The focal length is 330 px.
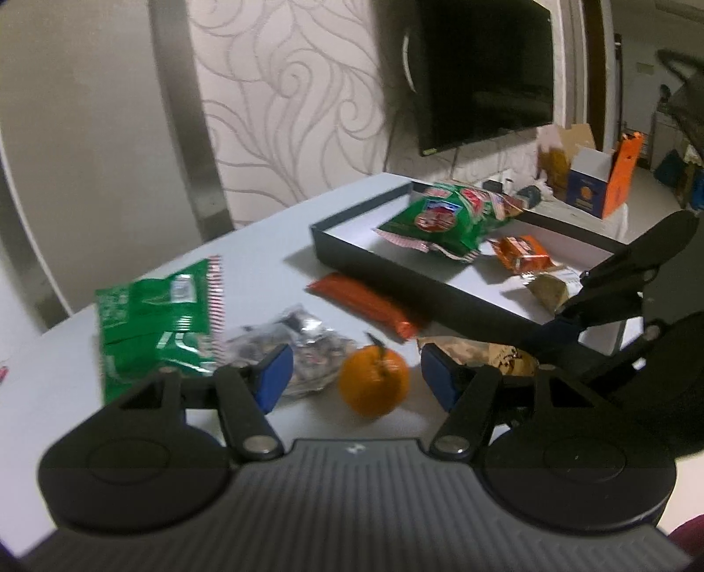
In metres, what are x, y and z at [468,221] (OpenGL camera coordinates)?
(0.098, 0.046, -0.274)

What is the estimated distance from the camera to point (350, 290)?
0.946ft

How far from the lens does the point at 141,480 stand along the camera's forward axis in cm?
4.0

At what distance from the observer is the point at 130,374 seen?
187 millimetres

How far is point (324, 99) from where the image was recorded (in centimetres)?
59.1

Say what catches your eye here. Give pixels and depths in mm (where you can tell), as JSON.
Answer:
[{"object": "dark tray", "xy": [396, 273], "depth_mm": 264}, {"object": "green bag", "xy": [154, 325], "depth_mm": 197}, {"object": "clear nut pack", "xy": [304, 352]}, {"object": "orange", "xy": [374, 381], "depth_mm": 170}]

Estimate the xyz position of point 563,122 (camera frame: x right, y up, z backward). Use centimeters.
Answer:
(116.8, 84.9, -143.0)

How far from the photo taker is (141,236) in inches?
16.94

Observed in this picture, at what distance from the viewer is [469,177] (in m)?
0.986

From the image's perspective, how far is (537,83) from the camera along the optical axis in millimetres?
950

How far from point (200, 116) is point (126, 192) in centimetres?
16.1

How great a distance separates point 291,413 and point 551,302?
0.217 m

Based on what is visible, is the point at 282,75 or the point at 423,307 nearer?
the point at 423,307

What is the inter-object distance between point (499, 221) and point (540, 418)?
0.289 m

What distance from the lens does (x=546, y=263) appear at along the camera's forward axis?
279 millimetres

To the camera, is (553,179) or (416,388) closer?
(416,388)

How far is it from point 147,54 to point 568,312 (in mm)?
561

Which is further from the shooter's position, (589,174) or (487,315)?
(589,174)
